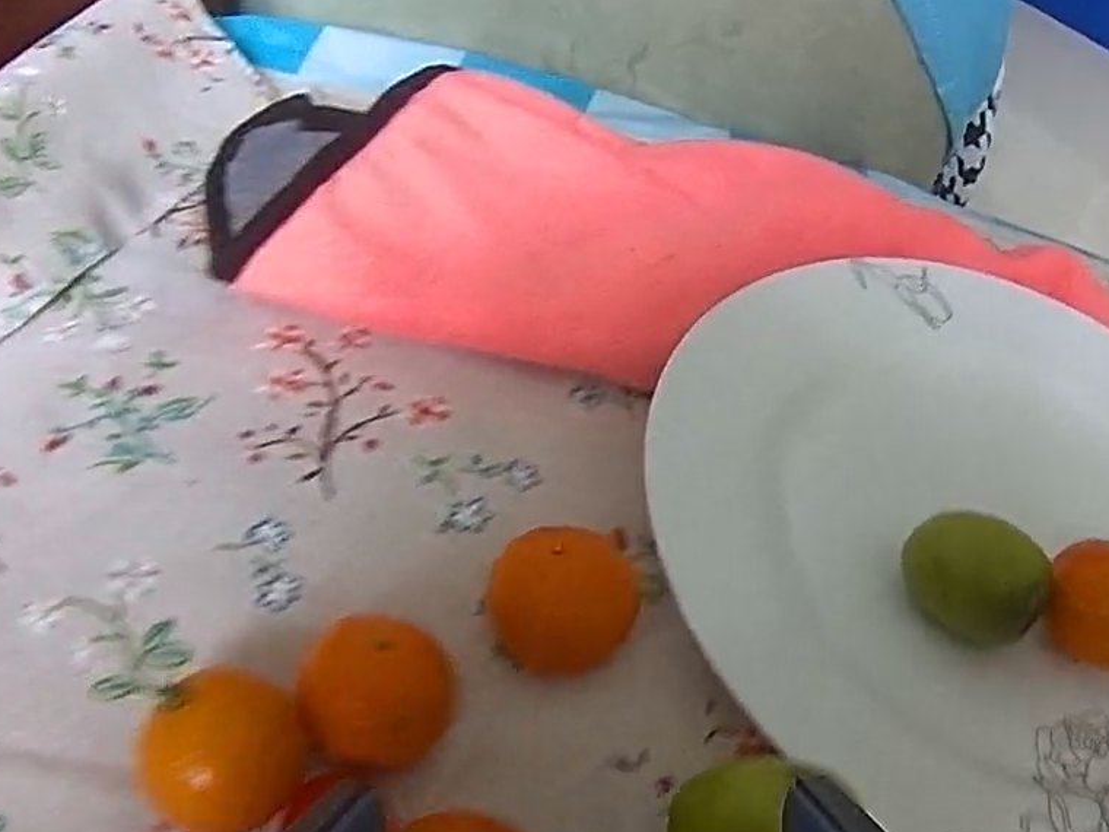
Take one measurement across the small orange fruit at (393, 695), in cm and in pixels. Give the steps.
Real size ≈ 3.0 cm
Opposite edges: (298, 678), (454, 707)
Apparent size = √((454 − 298)² + (707 − 678)²) = 159 px
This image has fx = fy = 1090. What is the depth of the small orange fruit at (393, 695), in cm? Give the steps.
Depth = focal length × real size ÷ apparent size = 1090 × 3.0 ÷ 159 = 20.6 cm
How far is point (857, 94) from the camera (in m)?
0.394
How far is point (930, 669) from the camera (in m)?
0.231
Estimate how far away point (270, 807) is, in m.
0.185
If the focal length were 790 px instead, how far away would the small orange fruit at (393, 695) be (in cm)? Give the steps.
Depth = focal length × real size ÷ apparent size = 790 × 3.0 ÷ 159 = 14.9 cm
